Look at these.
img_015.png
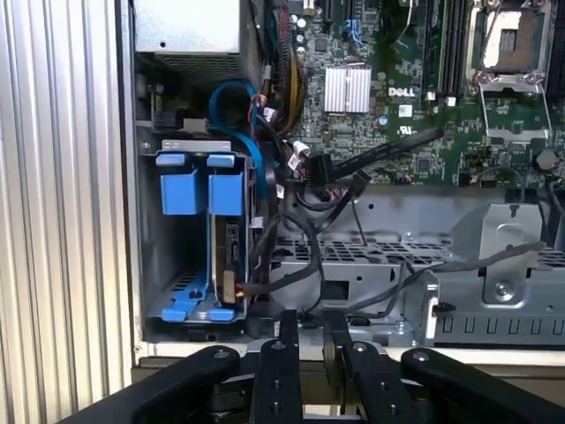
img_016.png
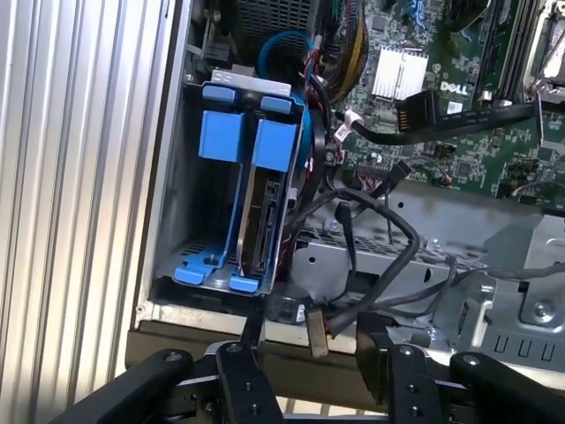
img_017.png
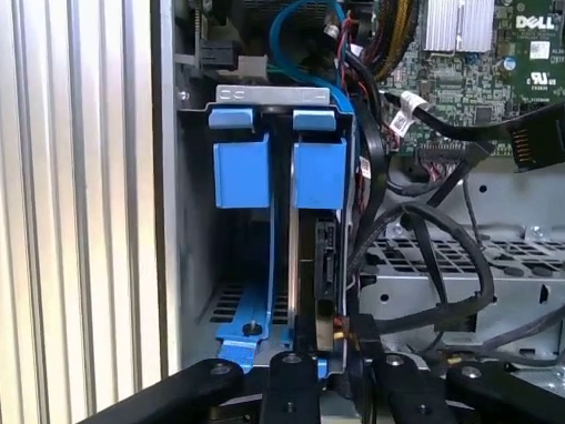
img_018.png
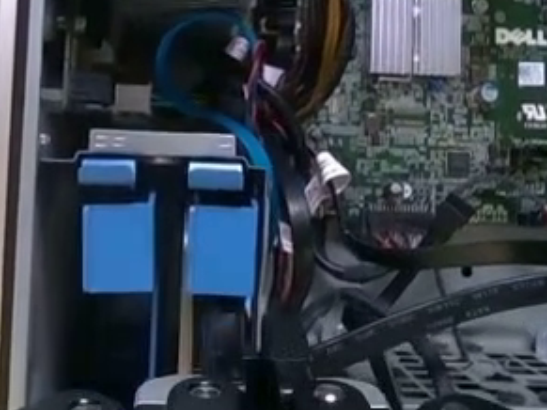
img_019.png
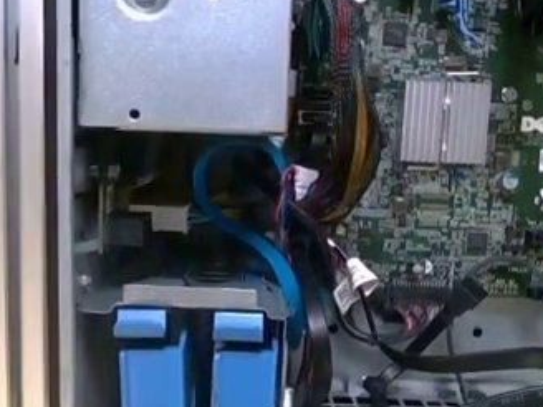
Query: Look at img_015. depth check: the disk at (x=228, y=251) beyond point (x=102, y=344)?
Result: no
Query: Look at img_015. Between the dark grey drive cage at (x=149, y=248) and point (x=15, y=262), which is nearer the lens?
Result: The dark grey drive cage at (x=149, y=248) is closest.
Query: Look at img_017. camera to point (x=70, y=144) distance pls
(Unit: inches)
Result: Roughly 13.0 inches.
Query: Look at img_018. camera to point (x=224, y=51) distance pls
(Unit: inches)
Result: Roughly 11.3 inches.
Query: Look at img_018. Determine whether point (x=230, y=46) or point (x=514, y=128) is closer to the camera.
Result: point (x=230, y=46)
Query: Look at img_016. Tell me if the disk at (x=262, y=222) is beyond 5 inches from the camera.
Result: yes
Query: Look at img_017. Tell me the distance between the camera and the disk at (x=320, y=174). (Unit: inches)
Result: The camera is 6.8 inches from the disk at (x=320, y=174).
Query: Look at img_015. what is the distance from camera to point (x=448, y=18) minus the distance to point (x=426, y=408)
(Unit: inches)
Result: by 8.7 inches
